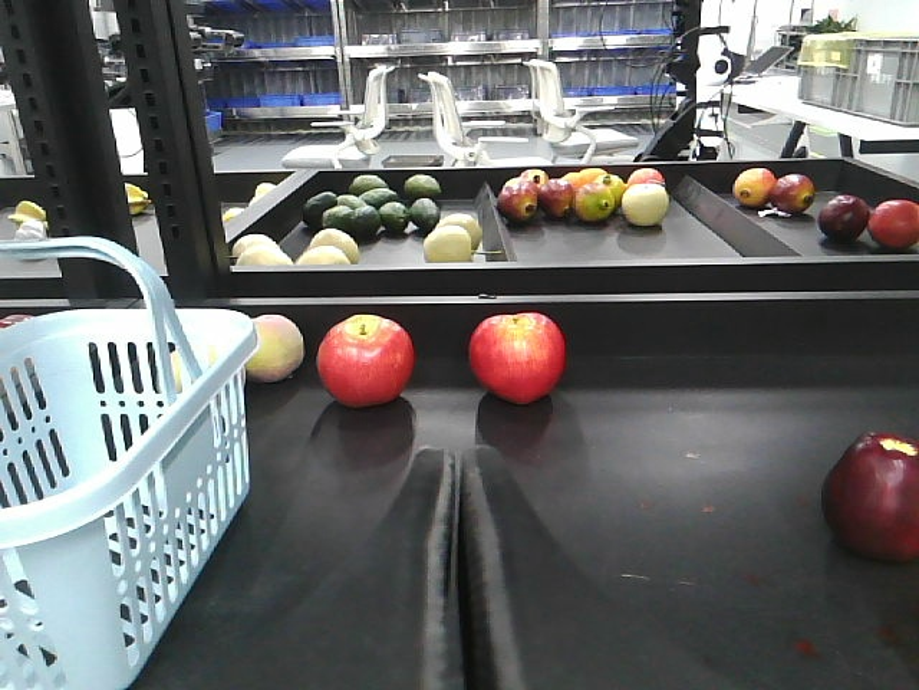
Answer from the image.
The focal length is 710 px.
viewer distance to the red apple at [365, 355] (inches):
27.3
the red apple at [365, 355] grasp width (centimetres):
9.7
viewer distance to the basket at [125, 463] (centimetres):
36.8
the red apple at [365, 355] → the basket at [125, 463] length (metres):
0.338
